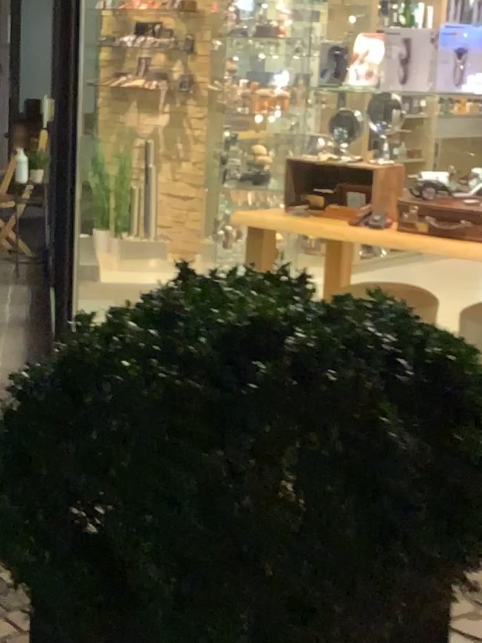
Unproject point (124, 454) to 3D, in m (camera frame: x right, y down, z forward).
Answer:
(-0.16, 0.18, 1.56)

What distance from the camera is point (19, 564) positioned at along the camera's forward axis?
1.60m

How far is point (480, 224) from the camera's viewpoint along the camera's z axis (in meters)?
4.24

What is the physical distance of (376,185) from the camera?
4503mm

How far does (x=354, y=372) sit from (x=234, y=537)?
29cm

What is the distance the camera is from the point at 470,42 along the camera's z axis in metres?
4.50

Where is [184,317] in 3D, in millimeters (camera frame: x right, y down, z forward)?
(-85, -6, 1750)

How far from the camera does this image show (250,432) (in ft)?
5.05

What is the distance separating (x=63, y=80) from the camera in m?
4.42

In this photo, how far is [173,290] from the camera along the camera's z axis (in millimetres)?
1805

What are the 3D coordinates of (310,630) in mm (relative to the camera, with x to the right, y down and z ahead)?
(88, 391, 1513)

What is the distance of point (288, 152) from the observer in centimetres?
474

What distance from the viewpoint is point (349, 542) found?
4.95ft
